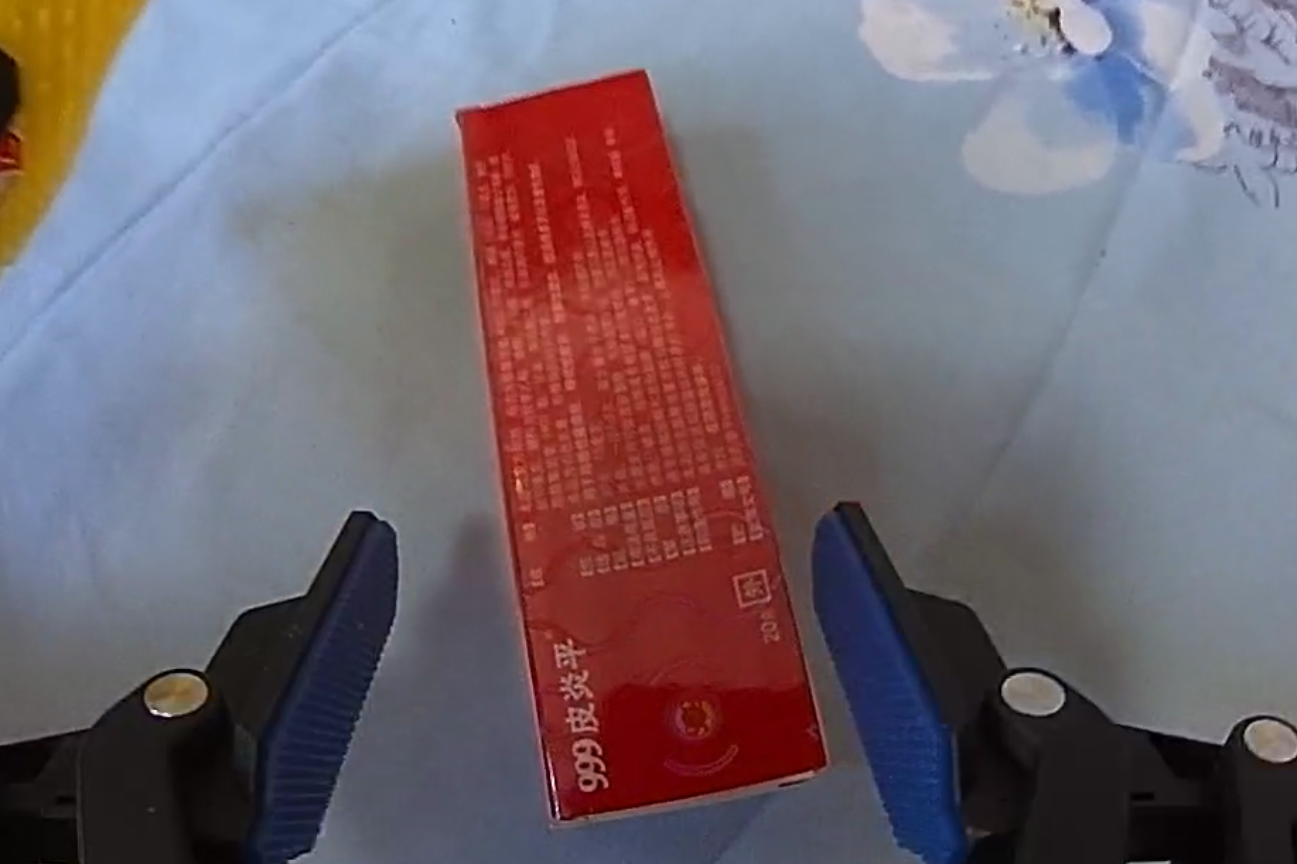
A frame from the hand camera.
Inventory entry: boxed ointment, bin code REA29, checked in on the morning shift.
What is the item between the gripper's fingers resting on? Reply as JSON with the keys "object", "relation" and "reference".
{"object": "red box", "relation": "on", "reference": "light blue floral cloth"}
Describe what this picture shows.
A red box with pale Chinese text and the number 999 lies on a light blue floral cloth, between the two blue-padded fingers of a black gripper.
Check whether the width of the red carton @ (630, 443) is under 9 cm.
Yep
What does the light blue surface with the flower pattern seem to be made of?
It seems to be made of fabric.
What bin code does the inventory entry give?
The bin code is REA29.
